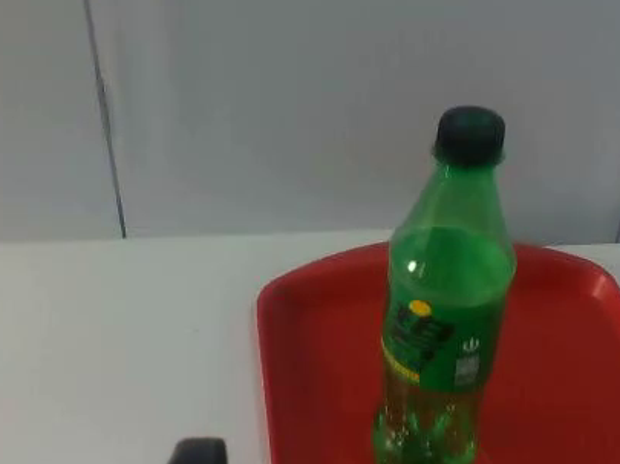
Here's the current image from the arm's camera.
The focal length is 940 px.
Checking: how far is the standing bottle at x=444, y=320 from my camera right now? Tell me briefly.
=> The camera is 451 millimetres from the standing bottle at x=444, y=320.
Guess how far the point at x=558, y=435 is from the lens. Tell me briefly.
=> Roughly 582 millimetres from the viewpoint.
How far does the camera sit from the point at x=80, y=294? Tell me briefly.
=> Roughly 673 millimetres.
What depth does the camera see the point at x=446, y=23 at? Tell me briefly.
=> Depth: 637 millimetres.
